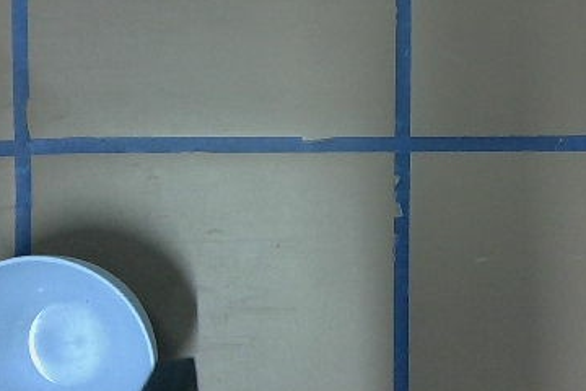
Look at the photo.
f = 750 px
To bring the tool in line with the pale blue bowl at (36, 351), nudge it left.
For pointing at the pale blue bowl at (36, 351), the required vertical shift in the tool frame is down.
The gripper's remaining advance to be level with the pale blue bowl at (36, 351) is 299 millimeters.
